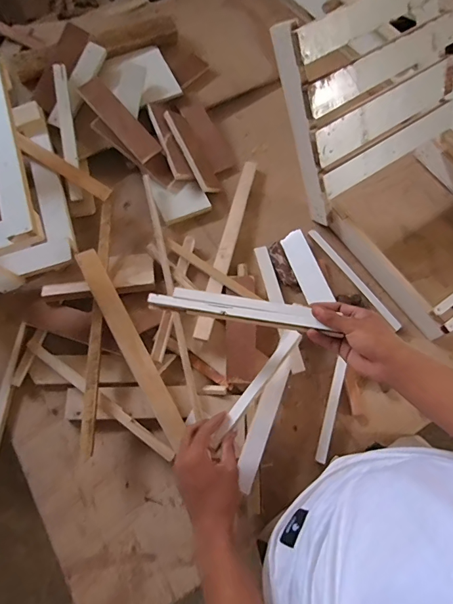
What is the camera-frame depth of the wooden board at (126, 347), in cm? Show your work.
Opposite edges: (83, 252), (181, 440)
Actual size across the view ≈ 35.8 cm
Size in the image = √((181 - 83)² + (440 - 252)²) = 212 px
Focal length ≈ 390 px
Depth = focal length × actual size / size in the image = 390 × 35.8 / 212 = 65.9 cm
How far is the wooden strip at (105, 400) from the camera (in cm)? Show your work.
Opposite edges: (28, 341), (174, 458)
Actual size across the view ≈ 30.8 cm
Size in the image = √((174 - 28)² + (458 - 341)²) = 187 px
Depth = focal length × actual size / size in the image = 390 × 30.8 / 187 = 64.2 cm
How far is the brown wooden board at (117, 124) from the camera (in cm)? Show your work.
Opposite edges: (86, 83), (152, 157)
Actual size across the view ≈ 20.2 cm
Size in the image = √((152 - 86)² + (157 - 83)²) = 99 px
Depth = focal length × actual size / size in the image = 390 × 20.2 / 99 = 79.6 cm
